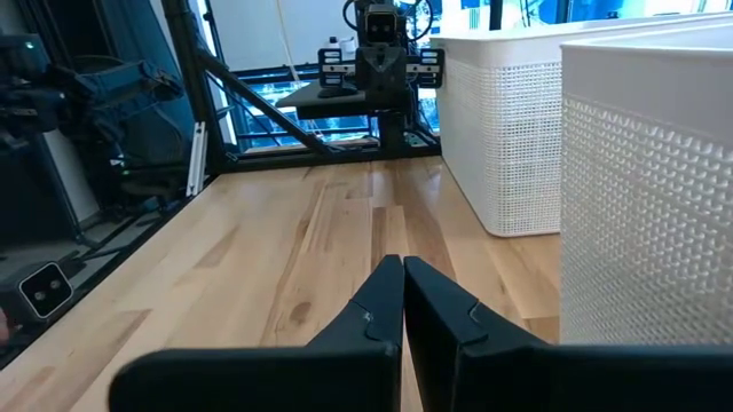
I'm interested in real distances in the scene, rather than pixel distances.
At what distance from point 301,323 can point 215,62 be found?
1.900ft

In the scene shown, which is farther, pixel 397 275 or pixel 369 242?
pixel 369 242

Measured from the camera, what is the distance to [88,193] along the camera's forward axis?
295.4 cm

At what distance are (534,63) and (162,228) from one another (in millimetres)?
550

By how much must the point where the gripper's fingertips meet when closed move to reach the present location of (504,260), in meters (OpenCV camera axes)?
(0.133, 0.038, 0.291)

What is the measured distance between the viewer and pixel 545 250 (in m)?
0.406

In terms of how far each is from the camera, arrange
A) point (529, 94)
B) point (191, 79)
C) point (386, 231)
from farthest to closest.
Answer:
point (191, 79)
point (386, 231)
point (529, 94)

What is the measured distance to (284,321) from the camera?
0.351 metres

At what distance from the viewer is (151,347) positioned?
1.093 feet

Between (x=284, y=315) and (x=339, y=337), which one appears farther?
(x=284, y=315)

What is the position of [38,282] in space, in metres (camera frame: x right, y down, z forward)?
(-0.361, 0.081, 0.400)

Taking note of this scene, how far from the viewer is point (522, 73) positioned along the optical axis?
34.9cm

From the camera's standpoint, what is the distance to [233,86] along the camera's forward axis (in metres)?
0.720

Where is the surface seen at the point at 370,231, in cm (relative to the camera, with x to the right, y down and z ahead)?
(-0.1, 3.2, 49.4)

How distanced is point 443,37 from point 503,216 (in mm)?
254

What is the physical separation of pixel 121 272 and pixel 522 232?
19.30 inches

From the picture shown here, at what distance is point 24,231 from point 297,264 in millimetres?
3322

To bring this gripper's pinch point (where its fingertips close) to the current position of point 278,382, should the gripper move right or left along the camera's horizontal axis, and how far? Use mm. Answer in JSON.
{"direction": "left", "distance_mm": 20}

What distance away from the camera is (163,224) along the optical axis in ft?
1.923

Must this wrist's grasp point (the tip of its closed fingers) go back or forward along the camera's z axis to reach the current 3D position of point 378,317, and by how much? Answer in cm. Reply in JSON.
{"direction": "back", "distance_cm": 4.0}

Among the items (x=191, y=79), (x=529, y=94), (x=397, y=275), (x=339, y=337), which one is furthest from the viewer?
(x=191, y=79)

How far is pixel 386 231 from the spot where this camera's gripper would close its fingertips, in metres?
0.381

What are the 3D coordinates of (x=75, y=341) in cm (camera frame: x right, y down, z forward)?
(-28.0, 12.6, 34.8)

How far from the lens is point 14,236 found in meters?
2.692

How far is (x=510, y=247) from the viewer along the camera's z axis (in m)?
0.420

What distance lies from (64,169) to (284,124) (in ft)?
9.442

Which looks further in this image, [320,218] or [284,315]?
[320,218]
